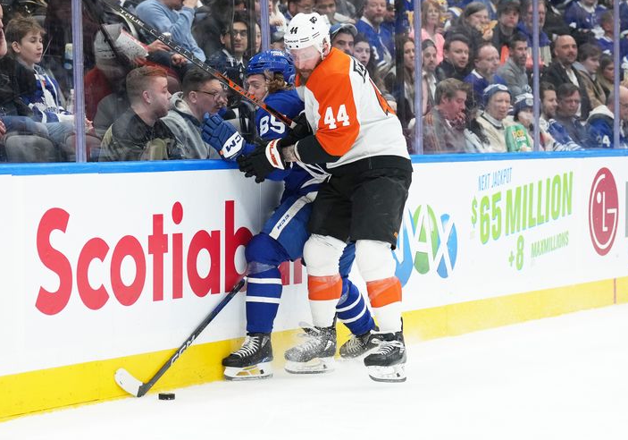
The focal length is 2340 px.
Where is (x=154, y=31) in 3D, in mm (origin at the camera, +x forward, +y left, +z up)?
(8486, 577, 683)

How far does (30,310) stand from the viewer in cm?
714

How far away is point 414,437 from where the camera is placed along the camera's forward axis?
21.8 feet

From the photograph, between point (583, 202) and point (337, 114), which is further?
point (583, 202)

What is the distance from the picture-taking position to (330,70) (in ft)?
26.5

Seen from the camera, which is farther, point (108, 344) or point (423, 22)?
point (423, 22)

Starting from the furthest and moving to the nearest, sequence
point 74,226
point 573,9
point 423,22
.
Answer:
point 573,9 > point 423,22 > point 74,226

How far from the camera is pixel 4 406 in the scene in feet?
22.9

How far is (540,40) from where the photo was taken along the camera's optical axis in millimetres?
12832

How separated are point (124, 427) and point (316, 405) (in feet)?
2.96

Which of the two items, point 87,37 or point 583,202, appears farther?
point 583,202

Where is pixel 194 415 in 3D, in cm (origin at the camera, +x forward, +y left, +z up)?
(726, 37, -61)

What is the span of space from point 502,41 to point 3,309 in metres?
5.87

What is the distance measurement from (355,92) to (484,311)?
3189mm

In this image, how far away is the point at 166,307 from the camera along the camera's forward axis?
8.13m

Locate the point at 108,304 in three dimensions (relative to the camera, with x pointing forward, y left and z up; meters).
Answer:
(7.67, 0.67, -0.28)

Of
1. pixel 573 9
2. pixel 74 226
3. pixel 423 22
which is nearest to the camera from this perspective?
pixel 74 226

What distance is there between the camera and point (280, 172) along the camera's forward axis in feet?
29.0

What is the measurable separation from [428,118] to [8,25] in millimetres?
4020

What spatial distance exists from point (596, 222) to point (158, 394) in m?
5.46

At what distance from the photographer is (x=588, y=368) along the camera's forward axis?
8.95 meters

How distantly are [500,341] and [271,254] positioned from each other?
6.81ft

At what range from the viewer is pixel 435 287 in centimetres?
1060
